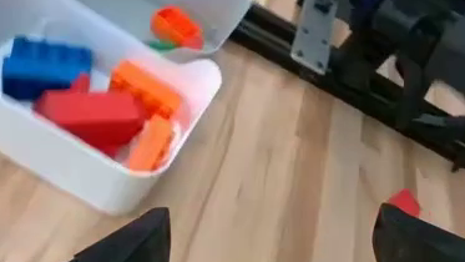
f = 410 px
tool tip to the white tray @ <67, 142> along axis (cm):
14.4
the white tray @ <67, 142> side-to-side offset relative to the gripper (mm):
left: 115
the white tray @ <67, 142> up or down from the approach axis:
down
